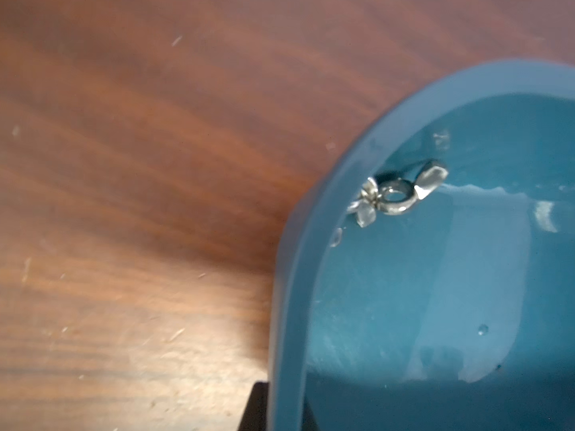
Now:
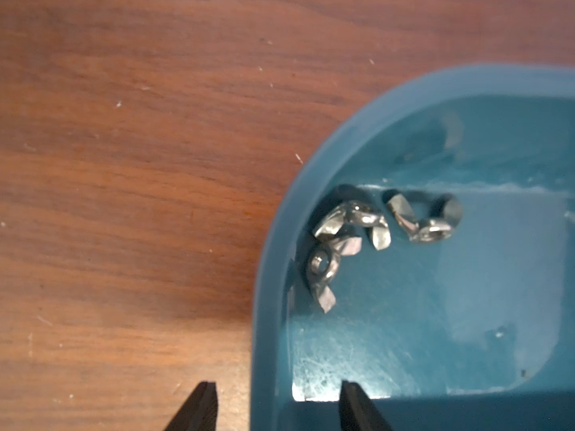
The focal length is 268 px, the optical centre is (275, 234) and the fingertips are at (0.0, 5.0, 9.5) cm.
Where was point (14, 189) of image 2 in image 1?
[37, 96]
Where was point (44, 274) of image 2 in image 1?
[56, 198]
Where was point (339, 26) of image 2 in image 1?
[390, 40]
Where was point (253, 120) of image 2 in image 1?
[301, 101]
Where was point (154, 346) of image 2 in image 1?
[163, 292]
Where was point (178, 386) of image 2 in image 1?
[178, 333]
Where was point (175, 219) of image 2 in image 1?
[209, 174]
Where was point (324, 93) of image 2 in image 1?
[364, 94]
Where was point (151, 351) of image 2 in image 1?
[159, 297]
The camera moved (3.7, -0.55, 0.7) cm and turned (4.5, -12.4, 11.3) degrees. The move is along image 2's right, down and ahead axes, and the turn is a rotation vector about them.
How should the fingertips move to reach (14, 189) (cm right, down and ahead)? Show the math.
In image 1: (37, 96)
Lens distortion: small
Without the rotation = (37, 96) rotated by (-4.5, 12.4, -11.3) degrees = (114, 175)
Parallax in x = 114 - 14 = 100 px
Pixels from centre = 114 - 275 = -161 px
Depth = (focal length * move right - pixels from centre * move ahead) / parallax = (268 * 3.7 - (-161) * 0.7) / 100 = (991.6 - (-112.7)) / 100 = 1104.3 / 100 = 11.0 cm
Right of the camera = (x - centre x) * depth / focal length = (14 - 275) * 11.0 / 268 = -10.7 cm
Down from the camera = (y - centre y) * depth / focal length = (189 - 234) * 11.0 / 268 = -1.8 cm
From the fingertips = (right, down, depth) - fingertips = (-10.7, -1.8, 11.0) - (0.0, 5.0, 9.5) = (-10.7, -6.8, 1.5) cm
Would closing now pinch that exact spot? no
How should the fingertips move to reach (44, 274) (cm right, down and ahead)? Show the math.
In image 1: (56, 198)
Lens distortion: small
Without the rotation = (56, 198) rotated by (-4.5, 12.4, -11.3) degrees = (139, 255)
Parallax in x = 139 - 44 = 95 px
Pixels from centre = 139 - 275 = -136 px
Depth = (focal length * move right - pixels from centre * move ahead) / parallax = (268 * 3.7 - (-136) * 0.7) / 95 = (991.6 - (-95.2)) / 95 = 1086.8 / 95 = 11.4 cm
Right of the camera = (x - centre x) * depth / focal length = (44 - 275) * 11.4 / 268 = -9.8 cm
Down from the camera = (y - centre y) * depth / focal length = (274 - 234) * 11.4 / 268 = 1.7 cm
From the fingertips = (right, down, depth) - fingertips = (-9.8, 1.7, 11.4) - (0.0, 5.0, 9.5) = (-9.8, -3.3, 1.9) cm
Would closing now pinch that exact spot? no
